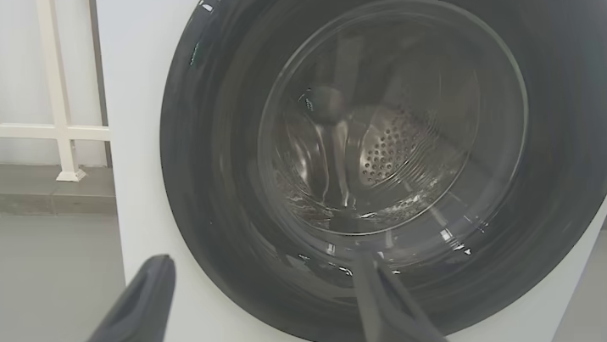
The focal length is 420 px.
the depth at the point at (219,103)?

0.378 m

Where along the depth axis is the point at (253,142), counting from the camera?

0.419 m

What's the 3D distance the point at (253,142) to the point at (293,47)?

0.098 m

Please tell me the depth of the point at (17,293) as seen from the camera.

0.816 m

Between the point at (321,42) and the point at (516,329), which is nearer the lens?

the point at (321,42)

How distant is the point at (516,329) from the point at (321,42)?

0.457 m

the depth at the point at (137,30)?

0.357 m

